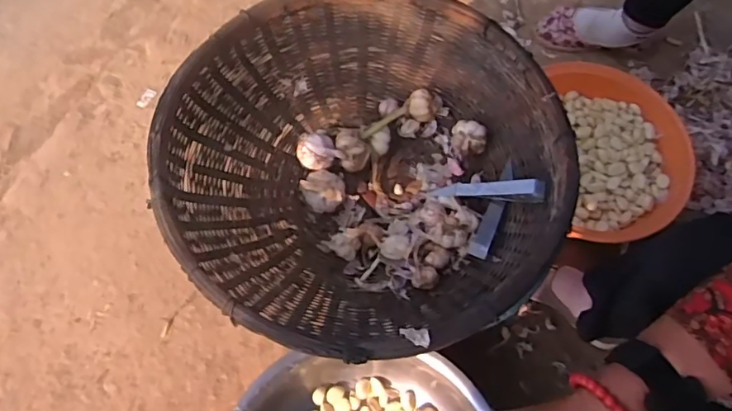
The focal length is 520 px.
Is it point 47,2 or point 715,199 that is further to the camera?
point 47,2

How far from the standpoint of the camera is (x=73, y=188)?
3.458 feet

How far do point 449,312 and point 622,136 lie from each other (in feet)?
1.66

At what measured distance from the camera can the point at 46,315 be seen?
0.91 metres

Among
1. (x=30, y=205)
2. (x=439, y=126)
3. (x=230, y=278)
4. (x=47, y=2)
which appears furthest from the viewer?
(x=47, y=2)

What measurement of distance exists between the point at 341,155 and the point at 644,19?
1.985 ft

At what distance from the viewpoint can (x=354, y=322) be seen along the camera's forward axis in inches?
20.96

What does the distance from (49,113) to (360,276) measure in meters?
0.96

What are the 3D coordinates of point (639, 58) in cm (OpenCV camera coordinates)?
(50.8, -27.4, 96.1)

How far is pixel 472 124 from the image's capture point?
61.5cm

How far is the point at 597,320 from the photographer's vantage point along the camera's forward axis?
0.64 metres

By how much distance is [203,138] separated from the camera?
60.8cm

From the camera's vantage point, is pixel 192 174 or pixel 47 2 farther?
pixel 47 2

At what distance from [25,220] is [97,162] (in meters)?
0.17

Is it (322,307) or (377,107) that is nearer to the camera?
(322,307)

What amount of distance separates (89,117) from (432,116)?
2.783 ft

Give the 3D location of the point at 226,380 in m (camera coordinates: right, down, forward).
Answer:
(-0.213, 0.268, 0.791)

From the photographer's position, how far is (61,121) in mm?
1146

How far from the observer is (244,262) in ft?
1.84

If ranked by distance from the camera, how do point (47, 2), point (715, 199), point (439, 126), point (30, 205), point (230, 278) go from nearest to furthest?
point (230, 278)
point (439, 126)
point (715, 199)
point (30, 205)
point (47, 2)

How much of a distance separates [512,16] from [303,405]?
84.2 centimetres

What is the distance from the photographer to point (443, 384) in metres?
0.73

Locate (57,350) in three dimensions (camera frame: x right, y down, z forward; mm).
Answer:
(-521, 245, 875)
